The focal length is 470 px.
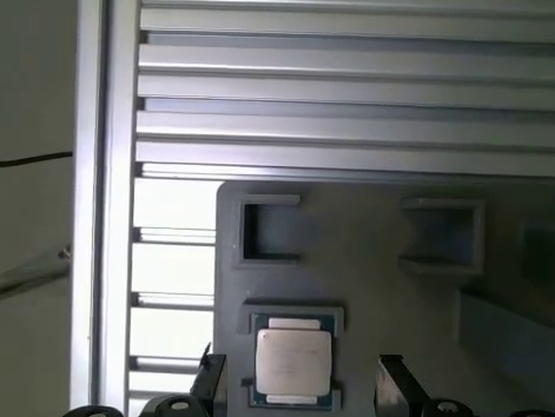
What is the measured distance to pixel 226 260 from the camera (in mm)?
273

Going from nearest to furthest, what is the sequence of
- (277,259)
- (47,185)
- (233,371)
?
(277,259)
(233,371)
(47,185)

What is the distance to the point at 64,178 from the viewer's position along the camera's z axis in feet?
3.649

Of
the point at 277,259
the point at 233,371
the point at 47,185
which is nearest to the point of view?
the point at 277,259

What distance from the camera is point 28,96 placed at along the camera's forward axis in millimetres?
1116

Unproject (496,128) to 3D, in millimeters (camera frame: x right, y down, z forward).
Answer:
(130, -47, 280)

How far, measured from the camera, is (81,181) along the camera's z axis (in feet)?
0.919

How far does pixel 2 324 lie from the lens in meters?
1.111

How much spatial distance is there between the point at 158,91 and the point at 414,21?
158mm

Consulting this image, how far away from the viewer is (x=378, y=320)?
0.273 metres

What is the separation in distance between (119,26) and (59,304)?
99.6cm

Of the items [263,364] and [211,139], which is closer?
[263,364]

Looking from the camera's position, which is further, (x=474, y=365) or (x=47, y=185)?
(x=47, y=185)

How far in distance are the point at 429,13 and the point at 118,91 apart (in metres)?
0.191

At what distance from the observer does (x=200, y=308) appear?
28.1 cm

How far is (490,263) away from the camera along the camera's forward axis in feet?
0.896

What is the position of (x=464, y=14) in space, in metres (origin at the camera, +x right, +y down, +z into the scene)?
(0.111, -0.114, 0.281)

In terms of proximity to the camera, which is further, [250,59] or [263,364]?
[250,59]

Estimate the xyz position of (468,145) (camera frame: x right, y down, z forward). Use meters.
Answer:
(0.114, -0.037, 0.281)

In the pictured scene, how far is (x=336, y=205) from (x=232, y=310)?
0.285 ft

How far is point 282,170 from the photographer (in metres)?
0.281

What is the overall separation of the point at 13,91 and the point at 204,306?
1.083 metres

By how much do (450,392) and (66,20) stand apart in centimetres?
118.4
